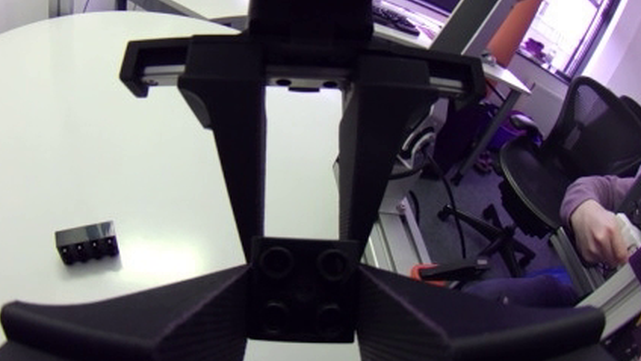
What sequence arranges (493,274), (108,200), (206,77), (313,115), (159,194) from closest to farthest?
(206,77)
(108,200)
(159,194)
(313,115)
(493,274)

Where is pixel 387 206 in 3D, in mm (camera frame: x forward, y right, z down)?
(417, 83, 31)

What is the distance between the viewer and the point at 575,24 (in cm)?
219.6

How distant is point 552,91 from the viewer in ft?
8.492

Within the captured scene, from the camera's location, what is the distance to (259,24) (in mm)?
121

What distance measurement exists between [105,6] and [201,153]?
128.5cm

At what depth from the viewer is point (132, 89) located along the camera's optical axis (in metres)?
0.132

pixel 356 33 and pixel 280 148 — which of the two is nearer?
pixel 356 33

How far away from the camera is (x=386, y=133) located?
121 millimetres

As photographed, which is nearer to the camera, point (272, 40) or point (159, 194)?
point (272, 40)

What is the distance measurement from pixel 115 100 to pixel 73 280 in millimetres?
311

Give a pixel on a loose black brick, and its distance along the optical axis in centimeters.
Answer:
(85,242), 26.4 centimeters

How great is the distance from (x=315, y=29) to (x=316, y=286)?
9.2cm

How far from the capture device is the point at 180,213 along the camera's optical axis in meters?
0.362

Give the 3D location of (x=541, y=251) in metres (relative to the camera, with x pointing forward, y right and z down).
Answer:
(1.752, 1.357, 0.429)

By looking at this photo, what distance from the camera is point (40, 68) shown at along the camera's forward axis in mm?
448

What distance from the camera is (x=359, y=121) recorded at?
120 mm

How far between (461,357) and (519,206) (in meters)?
1.349
